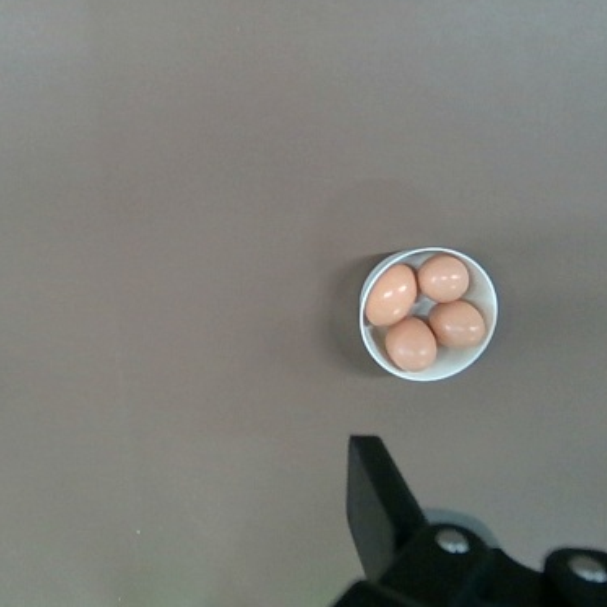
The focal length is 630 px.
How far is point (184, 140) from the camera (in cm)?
55.3
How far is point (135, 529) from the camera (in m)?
0.617
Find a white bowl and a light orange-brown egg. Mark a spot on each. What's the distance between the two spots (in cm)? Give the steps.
White bowl: at (451, 362), depth ≈ 54.6 cm
Light orange-brown egg: at (458, 323), depth ≈ 53.6 cm
Difference across the image ≈ 3.6 cm
Depth difference = 54.6 - 53.6 = 1.0 cm
Total distance = sqrt(difference across the image^2 + depth difference^2) = sqrt(3.6^2 + 1.0^2) = 3.7 cm
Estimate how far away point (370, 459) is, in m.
0.132
